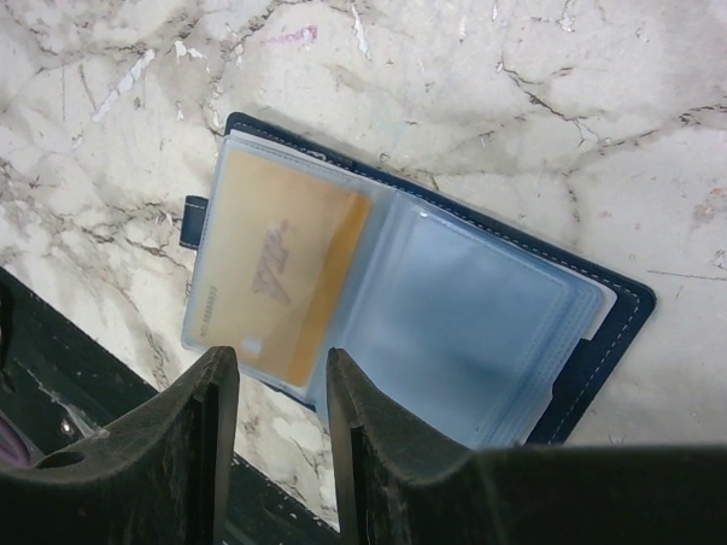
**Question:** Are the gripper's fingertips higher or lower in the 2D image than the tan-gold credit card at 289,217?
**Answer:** In the 2D image, the gripper's fingertips appear lower than the tan-gold credit card at 289,217.

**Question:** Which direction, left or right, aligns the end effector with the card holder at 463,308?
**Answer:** To bring the tool in line with the card holder at 463,308, nudge it right.

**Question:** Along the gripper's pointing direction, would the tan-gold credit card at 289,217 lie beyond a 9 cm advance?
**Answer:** No.

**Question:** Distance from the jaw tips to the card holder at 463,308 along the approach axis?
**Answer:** Along the tool axis, the card holder at 463,308 sits beyond the tool tip by 2.2 cm.

